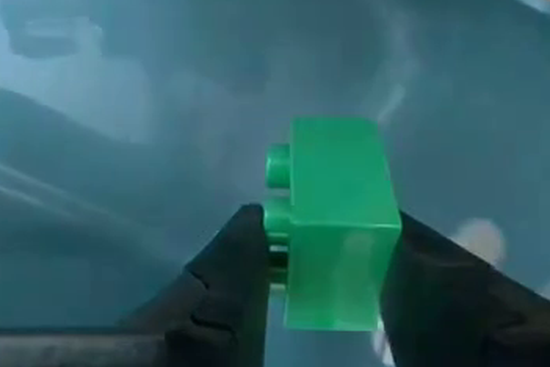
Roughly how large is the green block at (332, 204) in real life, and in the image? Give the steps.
True size ≈ 4.3 cm
Opposite edges: (332, 118), (332, 330)
Apparent size = 330 - 118 = 212 px
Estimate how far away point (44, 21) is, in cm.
14.4
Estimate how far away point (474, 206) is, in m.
0.133
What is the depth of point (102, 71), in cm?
15.4
